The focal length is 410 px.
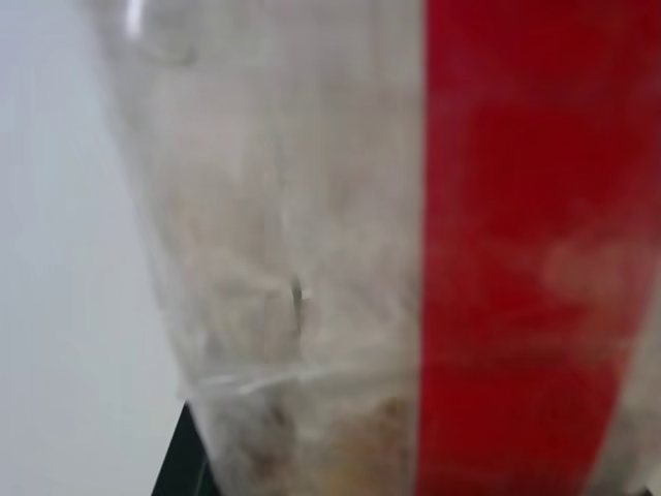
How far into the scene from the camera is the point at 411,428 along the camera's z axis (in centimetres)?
14.7

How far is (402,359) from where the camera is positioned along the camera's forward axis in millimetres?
168

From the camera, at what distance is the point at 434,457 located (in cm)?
12.7

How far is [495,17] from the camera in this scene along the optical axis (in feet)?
0.527

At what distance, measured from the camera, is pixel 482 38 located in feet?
0.535

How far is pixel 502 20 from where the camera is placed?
0.526ft

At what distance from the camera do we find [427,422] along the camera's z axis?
0.500 ft

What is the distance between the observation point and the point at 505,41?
16.2 cm

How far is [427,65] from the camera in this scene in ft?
0.569
